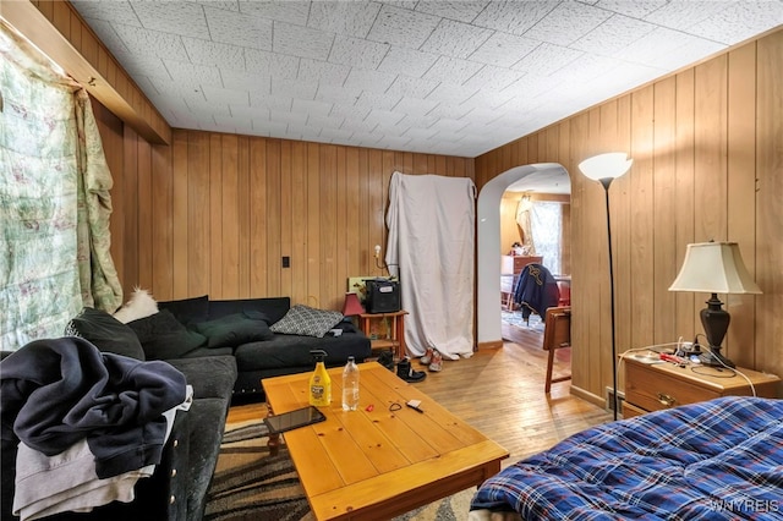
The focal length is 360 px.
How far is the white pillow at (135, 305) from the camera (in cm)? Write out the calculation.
Opposite edges: (148, 291), (120, 322)
True size: about 31.6 cm
Size in the image = sqrt((148 - 120)^2 + (322 - 291)^2) = 42 px
Distance from the camera = focal length * true size / size in the image = 360 * 31.6 / 42 = 270.9 cm
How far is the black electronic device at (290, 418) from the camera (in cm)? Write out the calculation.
Opposite edges: (266, 427), (323, 413)
True size: about 26.8 cm
Size in the image = sqrt((323 - 266)^2 + (427 - 413)^2) = 59 px
Distance from the camera = focal length * true size / size in the image = 360 * 26.8 / 59 = 163.5 cm
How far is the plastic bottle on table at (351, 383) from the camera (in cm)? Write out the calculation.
Opposite edges: (350, 356), (350, 411)
True size: about 27.3 cm
Size in the image = 411 - 356 = 55 px
Distance from the camera = focal length * true size / size in the image = 360 * 27.3 / 55 = 178.7 cm
